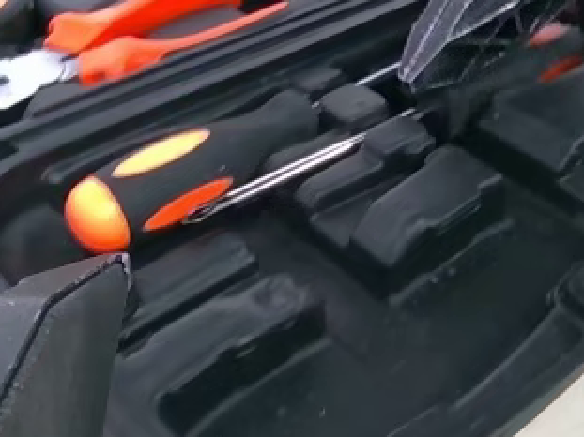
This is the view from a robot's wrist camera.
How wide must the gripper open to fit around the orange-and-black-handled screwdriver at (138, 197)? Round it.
1 in.
